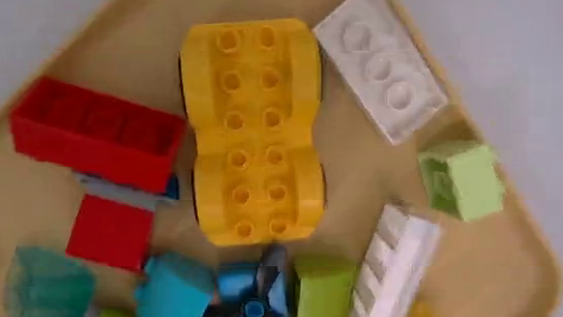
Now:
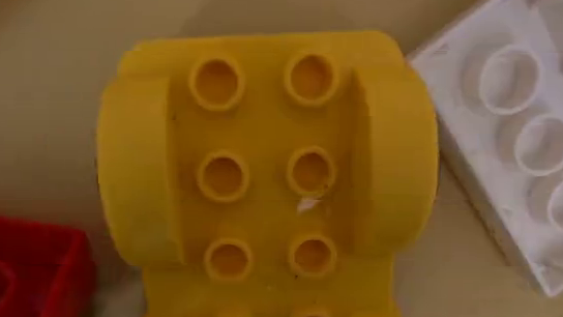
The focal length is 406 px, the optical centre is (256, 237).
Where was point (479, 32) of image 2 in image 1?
[344, 16]
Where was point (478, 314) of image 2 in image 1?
[366, 165]
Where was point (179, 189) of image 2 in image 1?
[214, 85]
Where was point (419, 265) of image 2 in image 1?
[332, 138]
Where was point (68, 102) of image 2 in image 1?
[155, 56]
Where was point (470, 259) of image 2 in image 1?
[358, 134]
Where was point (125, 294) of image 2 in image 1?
[181, 157]
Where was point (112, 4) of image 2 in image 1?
[176, 9]
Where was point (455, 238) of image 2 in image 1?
[349, 122]
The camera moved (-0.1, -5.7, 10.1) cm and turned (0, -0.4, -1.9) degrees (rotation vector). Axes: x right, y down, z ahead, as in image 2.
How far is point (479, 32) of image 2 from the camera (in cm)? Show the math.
Same point in image 1: (344, 16)
Lens distortion: small
Corrected for the turn = (344, 16) rotated by (0, 0.4, 1.9) degrees = (354, 19)
Disparity in x = 354 - 479 = -125 px
Pixels from centre = 354 - 256 = 98 px
Depth = (focal length · move right - pixels from centre · move ahead) / disparity = (406 · (-0.1) - 98 · 10.1) / (-125) = (-40.6 - 989.8) / (-125) = -1030.4 / (-125) = 8.2 cm
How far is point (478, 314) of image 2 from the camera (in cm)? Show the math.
Same point in image 1: (366, 165)
Lens distortion: small
Corrected for the turn = (366, 165) rotated by (0, 0.4, 1.9) degrees = (371, 169)
Disparity in y = 169 - 314 = -145 px
Pixels from centre = 169 - 237 = -68 px
Depth = (focal length · move down - pixels from centre · move ahead) / disparity = (406 · (-5.7) - (-68) · 10.1) / (-145) = (-2314.2 - (-686.8)) / (-145) = -1627.4 / (-145) = 11.2 cm
